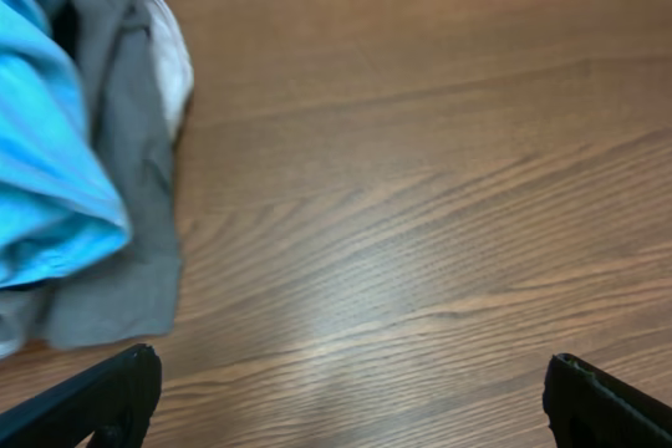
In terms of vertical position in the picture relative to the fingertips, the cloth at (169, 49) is further up.
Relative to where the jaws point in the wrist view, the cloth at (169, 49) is 2.2 inches up.
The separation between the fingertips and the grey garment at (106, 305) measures 9.0 inches.
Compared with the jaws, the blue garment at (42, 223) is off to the left.
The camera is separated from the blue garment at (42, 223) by 7.4 inches.
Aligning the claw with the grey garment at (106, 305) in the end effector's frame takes 6.3 inches left and 3.5 inches down.
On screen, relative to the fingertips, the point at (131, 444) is lower.
